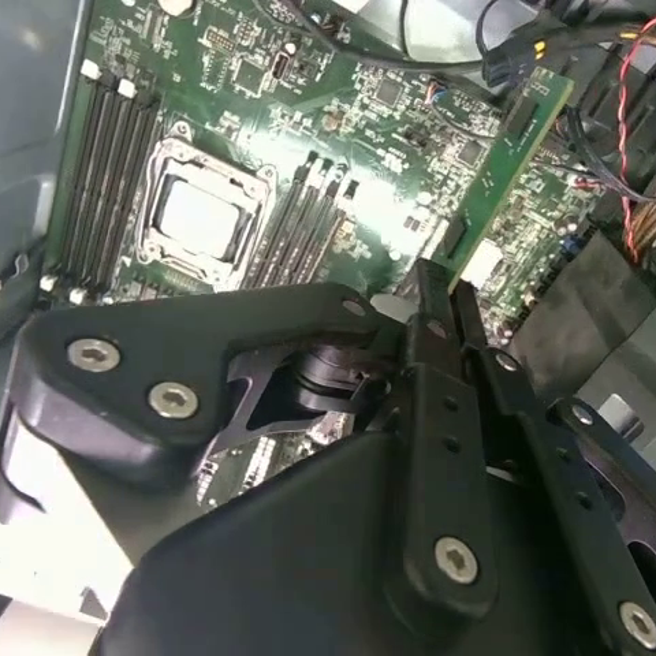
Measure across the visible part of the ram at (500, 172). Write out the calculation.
True size ≈ 5.9 cm
Endpoints: (450, 267), (553, 74)
Size in pixels = √((553 - 450)² + (267 - 74)²) = 219 px
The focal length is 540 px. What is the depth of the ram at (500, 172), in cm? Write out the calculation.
Distance = focal length · true size / size in pixels = 540 · 5.9 / 219 = 14.5 cm
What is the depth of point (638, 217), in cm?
26.5
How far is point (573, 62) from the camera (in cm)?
22.8
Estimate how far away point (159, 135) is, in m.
0.32
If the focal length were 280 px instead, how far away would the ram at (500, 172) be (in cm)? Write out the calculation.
Distance = focal length · true size / size in pixels = 280 · 5.9 / 219 = 7.5 cm
